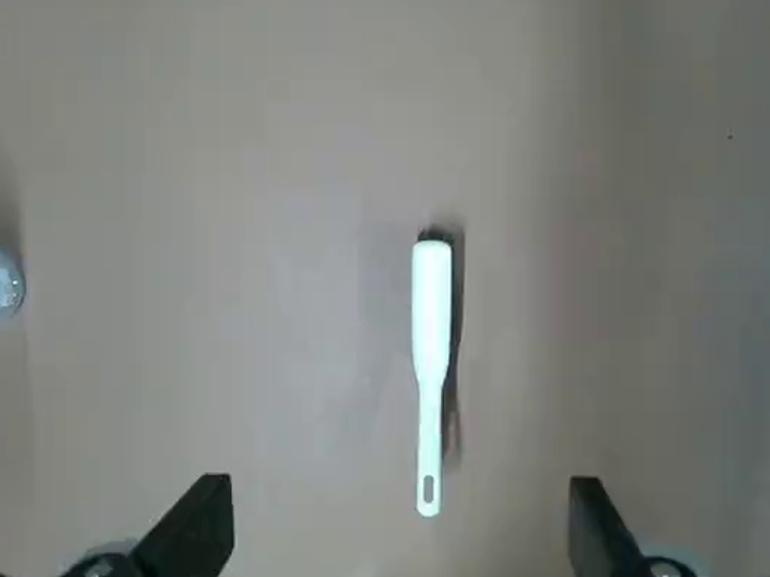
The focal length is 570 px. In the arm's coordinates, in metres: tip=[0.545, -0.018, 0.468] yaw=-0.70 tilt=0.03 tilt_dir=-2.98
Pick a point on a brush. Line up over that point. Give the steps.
Brush: pixel (429, 366)
Where the gripper would land: (441, 288)
Error right in the picture ≈ -0.012 m
Error up in the picture ≈ -0.079 m
Picture right, in the arm's axes = (cos(yaw), sin(yaw)) = (cos(-0.70), sin(-0.70)) = (0.765, -0.644)
Picture up, in the arm's axes = (-sin(yaw), cos(yaw)) = (0.644, 0.765)
Move = error right * picture right + error up * picture up = -0.012 * (0.765, -0.644) + (-0.079) * (0.644, 0.765) = (-0.060, -0.053) m
Target = tip + move = (0.545, -0.018) + (-0.060, -0.053) = (0.485, -0.071) m
Distance to move = sqrt((-0.060)^2 + (-0.053)^2) = 0.080 m
Lined up before moving (within 0.02 m)? 0.080 >= 0.02, so no
